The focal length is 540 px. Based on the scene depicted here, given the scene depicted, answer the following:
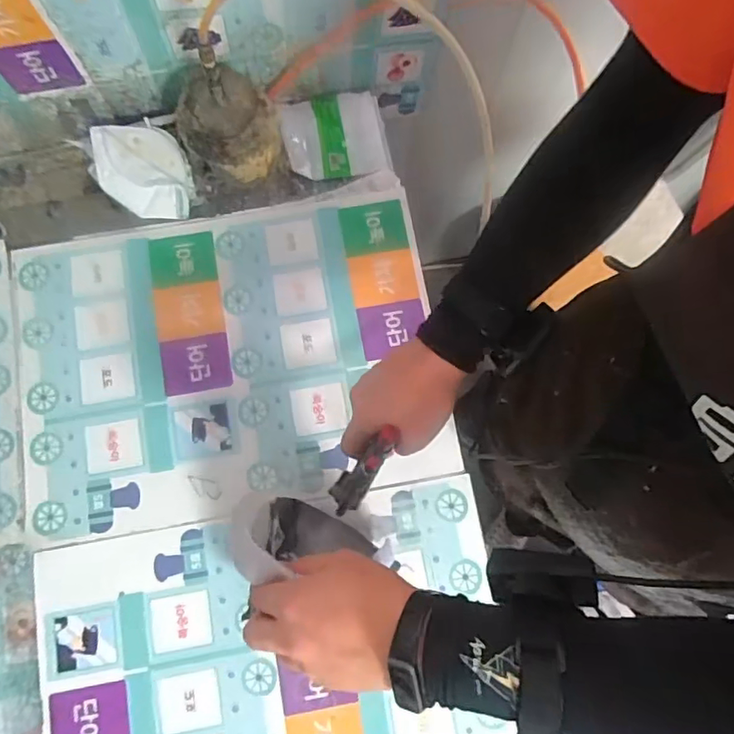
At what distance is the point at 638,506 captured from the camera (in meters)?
0.41

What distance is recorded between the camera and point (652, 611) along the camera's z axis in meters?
0.65

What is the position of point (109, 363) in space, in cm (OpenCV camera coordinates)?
(-33.1, -0.5, 68.8)

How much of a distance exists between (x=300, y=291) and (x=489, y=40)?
0.44 m

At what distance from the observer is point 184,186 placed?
71.9cm

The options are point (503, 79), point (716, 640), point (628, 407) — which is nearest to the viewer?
point (716, 640)

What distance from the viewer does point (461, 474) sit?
67.1 cm

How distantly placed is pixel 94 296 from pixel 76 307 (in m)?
0.03

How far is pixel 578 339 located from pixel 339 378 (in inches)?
12.58

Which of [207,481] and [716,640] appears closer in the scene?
[716,640]

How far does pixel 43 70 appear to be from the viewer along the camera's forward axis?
0.65 metres

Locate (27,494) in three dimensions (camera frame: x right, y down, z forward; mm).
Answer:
(-417, 157, 659)

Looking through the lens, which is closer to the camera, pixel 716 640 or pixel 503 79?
pixel 716 640

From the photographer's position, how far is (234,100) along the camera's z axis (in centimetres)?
61.5

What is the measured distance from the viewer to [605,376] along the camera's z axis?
0.42m

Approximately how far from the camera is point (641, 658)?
305 millimetres

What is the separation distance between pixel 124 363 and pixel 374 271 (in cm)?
34.4

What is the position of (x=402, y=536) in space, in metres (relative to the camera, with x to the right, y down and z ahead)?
(0.043, 0.208, 0.656)

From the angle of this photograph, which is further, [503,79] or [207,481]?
[503,79]

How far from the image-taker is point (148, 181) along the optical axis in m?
0.70

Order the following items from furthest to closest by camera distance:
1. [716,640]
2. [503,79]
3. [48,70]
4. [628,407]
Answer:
1. [503,79]
2. [48,70]
3. [628,407]
4. [716,640]

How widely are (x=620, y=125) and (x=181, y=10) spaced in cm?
50.4

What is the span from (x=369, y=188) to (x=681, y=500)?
543mm
